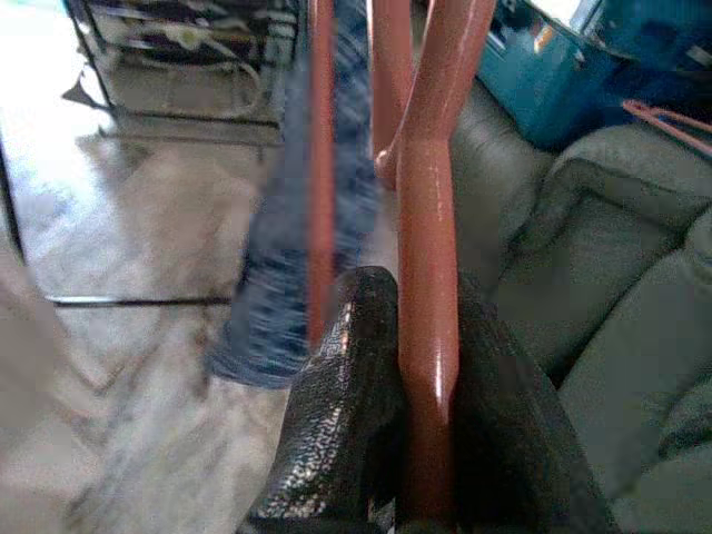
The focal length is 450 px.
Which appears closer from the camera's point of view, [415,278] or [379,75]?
[415,278]

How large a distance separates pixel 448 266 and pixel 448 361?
13 millimetres

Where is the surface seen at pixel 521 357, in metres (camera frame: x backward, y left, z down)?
(-0.063, -0.023, 0.013)

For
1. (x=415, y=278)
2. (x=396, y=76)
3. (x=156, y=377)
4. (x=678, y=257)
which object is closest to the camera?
(x=415, y=278)

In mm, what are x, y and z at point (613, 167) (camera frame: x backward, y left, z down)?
(-621, -358, -136)

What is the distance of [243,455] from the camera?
0.77 metres

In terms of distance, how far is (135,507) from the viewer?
68.4 cm

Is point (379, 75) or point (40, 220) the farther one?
point (40, 220)

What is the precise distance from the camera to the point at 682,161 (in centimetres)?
56.9

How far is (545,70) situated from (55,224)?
105.7 centimetres

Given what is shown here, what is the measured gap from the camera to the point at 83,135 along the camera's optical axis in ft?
4.03

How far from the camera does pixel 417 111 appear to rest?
6.7 cm

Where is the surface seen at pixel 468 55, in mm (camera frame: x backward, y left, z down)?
(-63, -16, -30)

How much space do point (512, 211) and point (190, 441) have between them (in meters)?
0.68

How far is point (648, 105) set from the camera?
71.2 centimetres

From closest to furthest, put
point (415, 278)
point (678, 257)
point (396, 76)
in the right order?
point (415, 278), point (396, 76), point (678, 257)

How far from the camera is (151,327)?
2.921ft

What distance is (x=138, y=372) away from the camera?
83.0 centimetres

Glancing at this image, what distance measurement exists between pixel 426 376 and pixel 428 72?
43mm

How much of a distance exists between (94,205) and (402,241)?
1.19 m

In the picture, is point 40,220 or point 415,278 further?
point 40,220

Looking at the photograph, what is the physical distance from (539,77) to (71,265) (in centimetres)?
98.5

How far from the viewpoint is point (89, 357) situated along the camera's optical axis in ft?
2.73
